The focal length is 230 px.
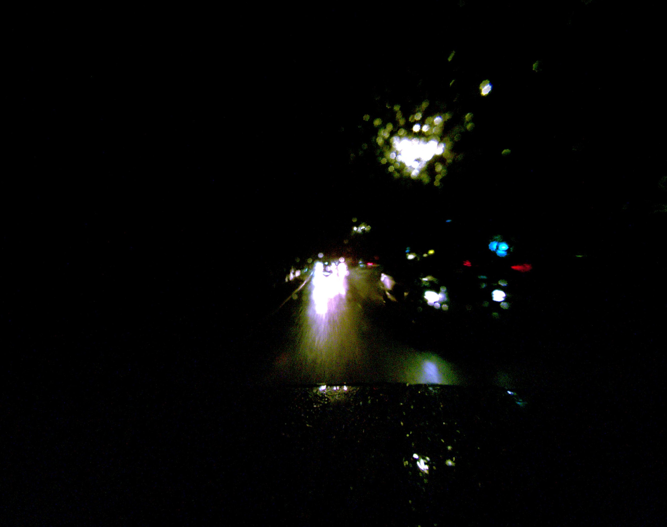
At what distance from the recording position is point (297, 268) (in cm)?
2269

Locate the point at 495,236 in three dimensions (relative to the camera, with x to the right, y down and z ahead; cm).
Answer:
(1591, -297, 2320)

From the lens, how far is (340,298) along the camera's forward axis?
10.7 metres

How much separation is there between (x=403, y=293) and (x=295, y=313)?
3673 millimetres

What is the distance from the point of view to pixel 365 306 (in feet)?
28.6

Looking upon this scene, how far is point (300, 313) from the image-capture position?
787cm

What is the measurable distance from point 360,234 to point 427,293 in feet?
161

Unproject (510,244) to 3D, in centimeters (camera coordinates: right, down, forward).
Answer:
(1693, -205, 2256)

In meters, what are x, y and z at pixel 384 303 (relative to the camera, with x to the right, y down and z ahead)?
(1.90, 1.44, 9.05)

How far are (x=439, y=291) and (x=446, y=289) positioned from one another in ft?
0.86

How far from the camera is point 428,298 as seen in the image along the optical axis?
572cm

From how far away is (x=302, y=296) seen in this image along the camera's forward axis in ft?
38.5

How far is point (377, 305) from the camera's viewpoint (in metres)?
8.77

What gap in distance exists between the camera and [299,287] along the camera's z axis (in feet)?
49.2

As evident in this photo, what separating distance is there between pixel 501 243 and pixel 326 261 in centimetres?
1992

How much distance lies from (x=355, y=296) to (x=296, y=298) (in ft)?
9.28

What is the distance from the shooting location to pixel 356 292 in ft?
40.6
